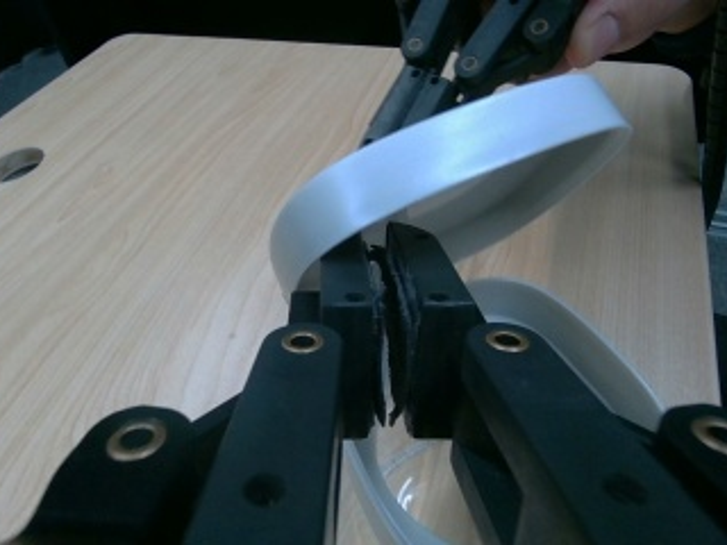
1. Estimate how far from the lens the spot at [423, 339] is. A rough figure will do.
Approx. 8cm.
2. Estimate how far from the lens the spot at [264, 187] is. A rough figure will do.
Approx. 36cm.
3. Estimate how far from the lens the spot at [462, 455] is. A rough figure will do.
Approx. 8cm.
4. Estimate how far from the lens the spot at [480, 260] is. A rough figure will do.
Approx. 30cm.
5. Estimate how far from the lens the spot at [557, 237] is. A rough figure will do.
Approx. 31cm.
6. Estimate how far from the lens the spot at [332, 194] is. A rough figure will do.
Approx. 10cm.
